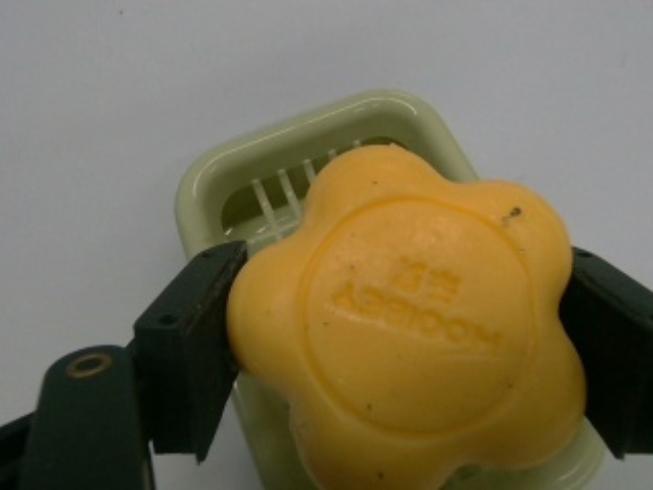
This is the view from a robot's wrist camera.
<question>For this image, is the orange flower-shaped soap bar at (409,315) less than 3cm away from the camera?
1) Yes
2) No</question>
<answer>2) No</answer>
<question>So how far away from us is the pale green soap dish at (247,184) in this picture?
1) 7.6cm
2) 13.9cm</question>
<answer>2) 13.9cm</answer>
<question>Tell me: point (258,458) or point (560,172), which is nearer the camera?
1) point (258,458)
2) point (560,172)</question>
<answer>1) point (258,458)</answer>
<question>Need depth of point (217,264) from the camera.
1) 8.7cm
2) 0.8cm
3) 4.0cm
4) 1.8cm</question>
<answer>1) 8.7cm</answer>
<question>How far off is point (615,101) from whoever took this picture?
1) 7.8cm
2) 16.7cm
3) 3.6cm
4) 1.7cm</question>
<answer>2) 16.7cm</answer>
<question>What's the range from the camera to point (429,237)?
1) 25.9cm
2) 13.2cm
3) 50.7cm
4) 6.7cm</question>
<answer>4) 6.7cm</answer>
<question>What's the distance from my viewpoint to point (382,256)?
1) 24.2cm
2) 45.9cm
3) 6.8cm
4) 12.8cm</question>
<answer>3) 6.8cm</answer>
